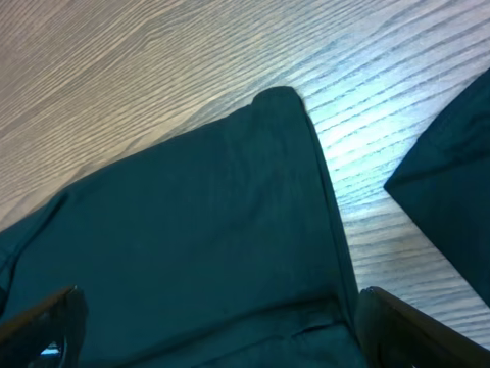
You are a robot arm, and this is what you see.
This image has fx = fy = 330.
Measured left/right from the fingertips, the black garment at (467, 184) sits 154mm right.
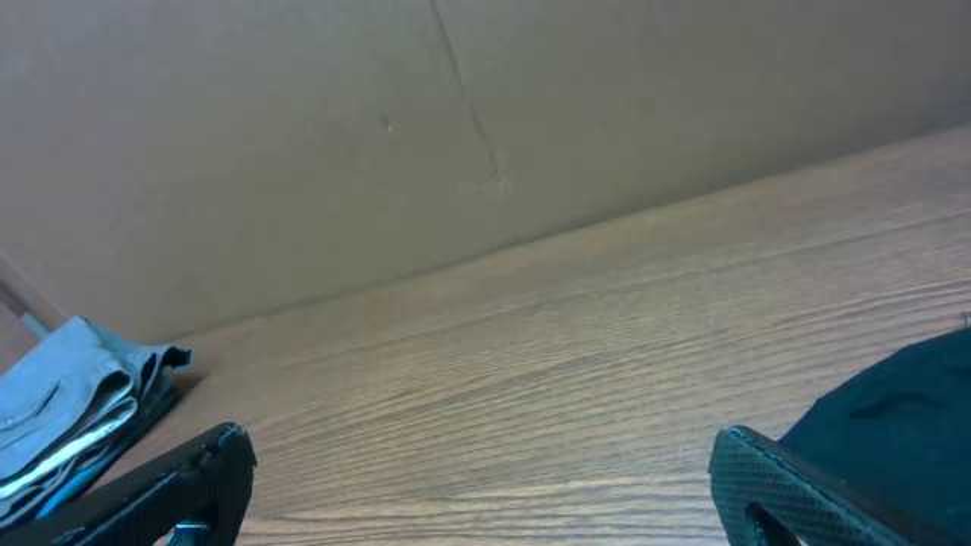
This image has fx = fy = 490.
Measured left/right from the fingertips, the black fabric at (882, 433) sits 205mm right.
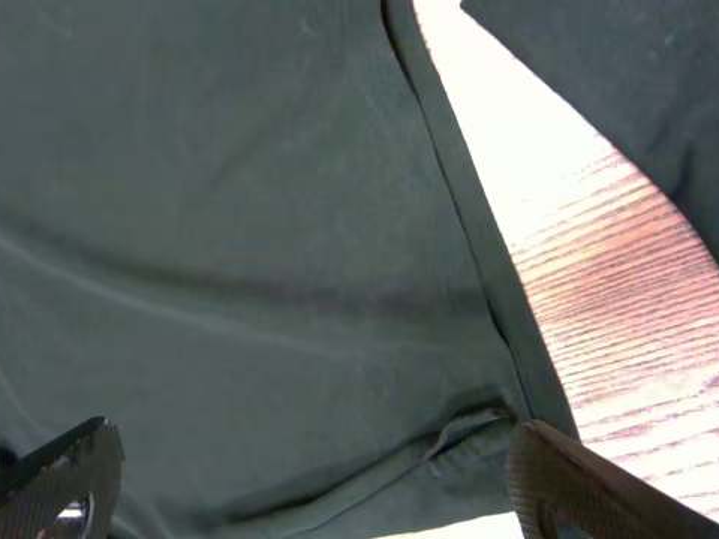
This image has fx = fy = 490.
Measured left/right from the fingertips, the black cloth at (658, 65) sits 119mm right.
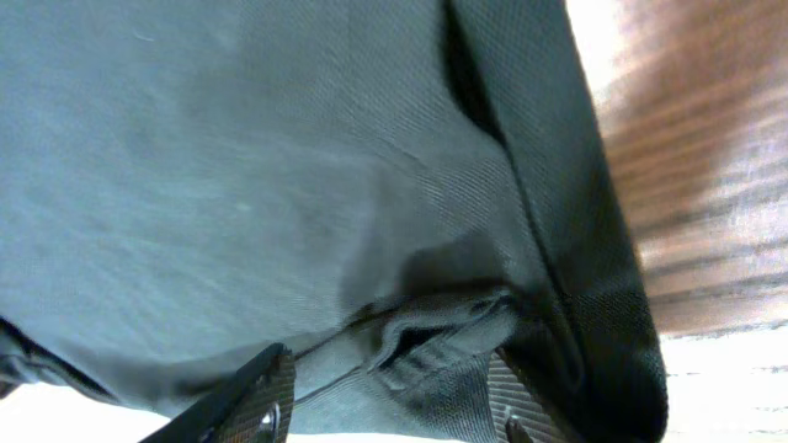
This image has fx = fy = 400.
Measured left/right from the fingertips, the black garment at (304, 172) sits 20mm left.
